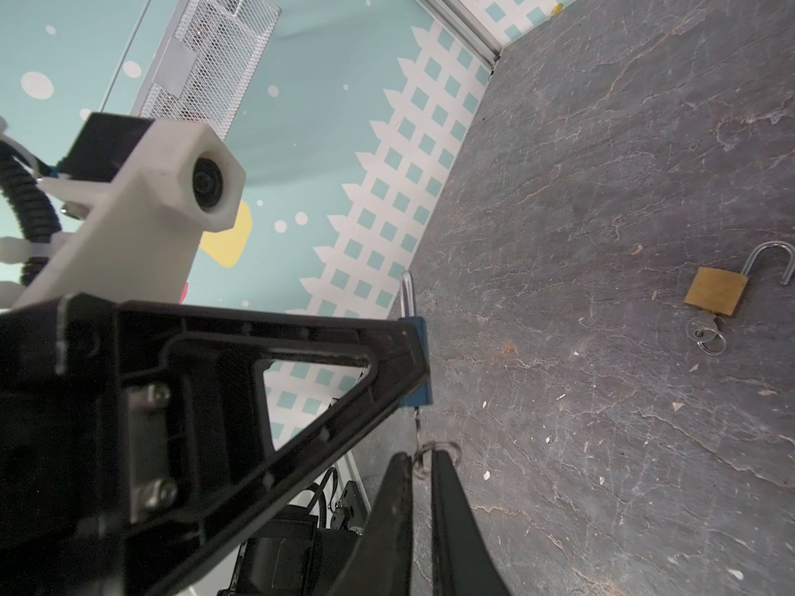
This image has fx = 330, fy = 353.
In the direction the fingers point, how far is the brass padlock located at x=716, y=290 ahead of the jaws? Tell me briefly. Answer: Close to 11.7 cm.
Would a move to the left bring the gripper in line with the brass padlock located at x=716, y=290? Answer: no
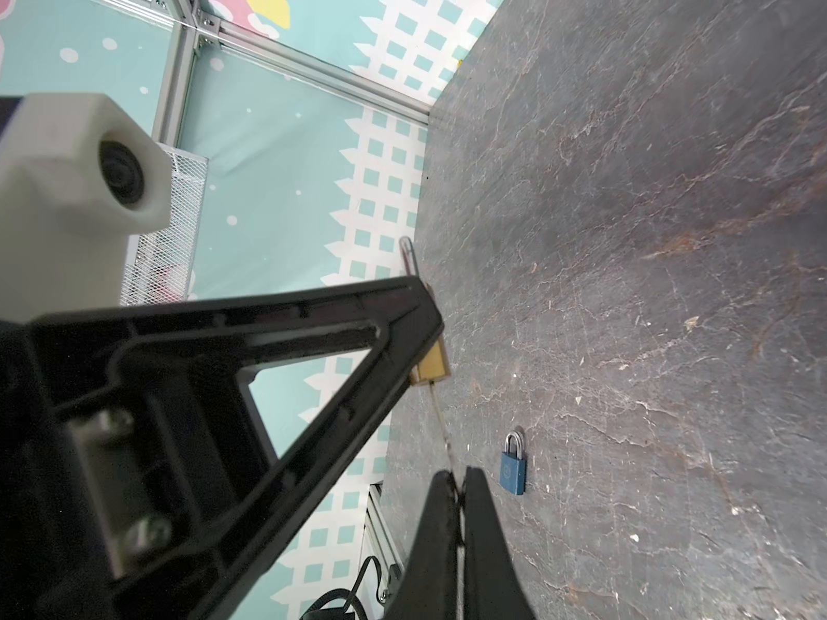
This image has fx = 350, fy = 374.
In the direction the fingers point, how far is the small blue padlock ahead of the jaws? Tell me briefly. Answer: Close to 13.2 cm.
Would a move to the left bring the gripper in line with the small blue padlock? Answer: no
